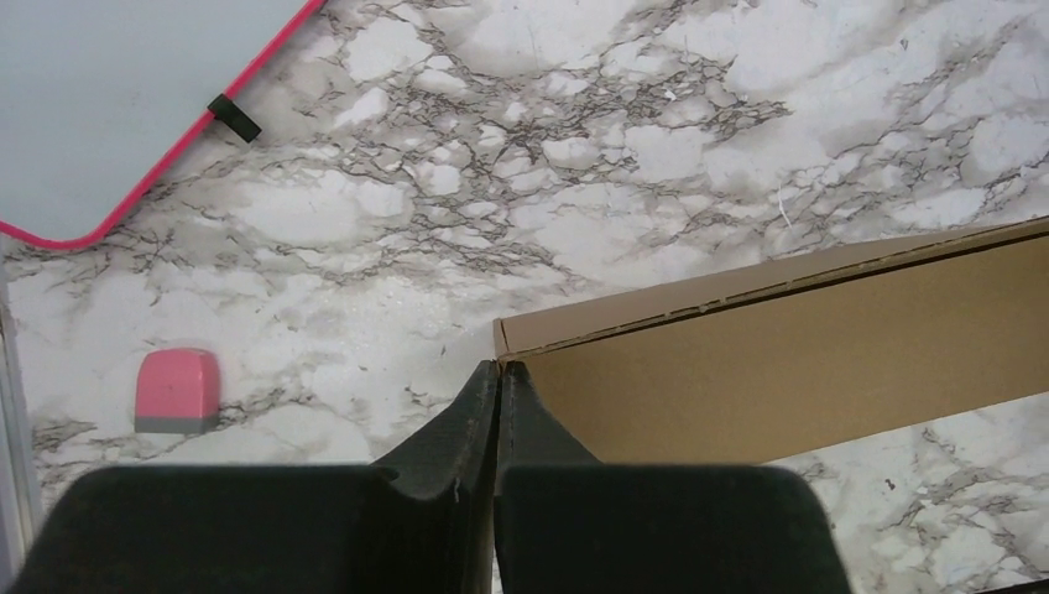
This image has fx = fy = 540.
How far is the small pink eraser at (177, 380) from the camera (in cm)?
33.8
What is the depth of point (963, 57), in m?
0.399
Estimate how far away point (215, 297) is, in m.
0.357
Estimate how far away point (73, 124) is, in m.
0.296
